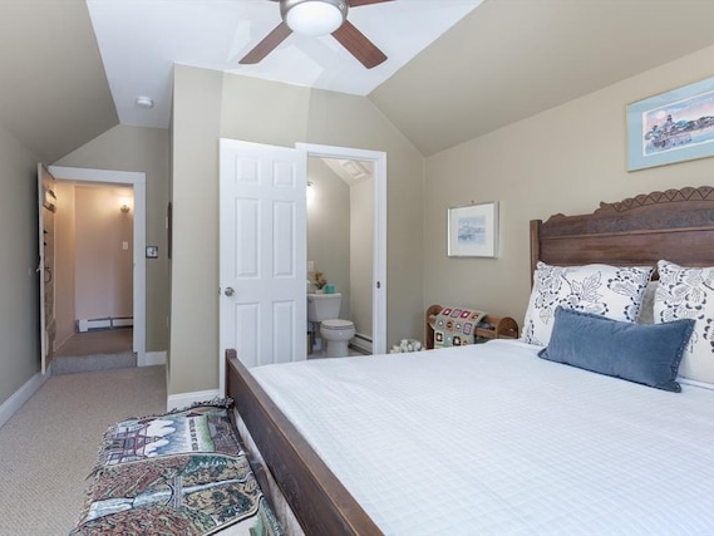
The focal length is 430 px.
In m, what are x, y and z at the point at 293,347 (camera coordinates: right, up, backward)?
(-0.53, -0.66, -3.57)

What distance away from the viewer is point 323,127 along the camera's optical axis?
150 inches

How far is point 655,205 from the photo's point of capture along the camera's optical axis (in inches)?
88.9

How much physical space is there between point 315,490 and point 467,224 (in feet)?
10.1

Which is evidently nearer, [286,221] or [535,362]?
[535,362]

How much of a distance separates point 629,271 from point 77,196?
695 cm

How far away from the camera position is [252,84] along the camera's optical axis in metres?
3.50

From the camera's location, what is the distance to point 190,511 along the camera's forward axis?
1.16 metres

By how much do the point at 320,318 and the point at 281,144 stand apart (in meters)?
2.13

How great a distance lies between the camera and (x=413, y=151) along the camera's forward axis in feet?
14.0

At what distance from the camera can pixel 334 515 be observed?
0.80 meters

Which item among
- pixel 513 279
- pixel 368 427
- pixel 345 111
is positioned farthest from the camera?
pixel 345 111

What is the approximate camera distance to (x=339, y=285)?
5594mm

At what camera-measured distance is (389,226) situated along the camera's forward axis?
416 cm

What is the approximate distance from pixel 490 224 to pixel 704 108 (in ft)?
5.00

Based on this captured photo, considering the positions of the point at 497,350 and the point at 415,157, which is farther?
the point at 415,157

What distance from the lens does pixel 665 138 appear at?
7.56 ft

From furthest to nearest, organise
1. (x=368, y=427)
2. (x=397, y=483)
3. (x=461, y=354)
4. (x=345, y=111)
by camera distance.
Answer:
(x=345, y=111) → (x=461, y=354) → (x=368, y=427) → (x=397, y=483)

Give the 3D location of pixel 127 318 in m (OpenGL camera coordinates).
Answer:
(-3.56, -0.78, -6.61)

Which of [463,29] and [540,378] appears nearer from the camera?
[540,378]

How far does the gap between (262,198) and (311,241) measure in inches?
80.8

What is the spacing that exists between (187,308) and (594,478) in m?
2.99

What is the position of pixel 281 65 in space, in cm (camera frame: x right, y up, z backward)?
(-58, 156, -331)
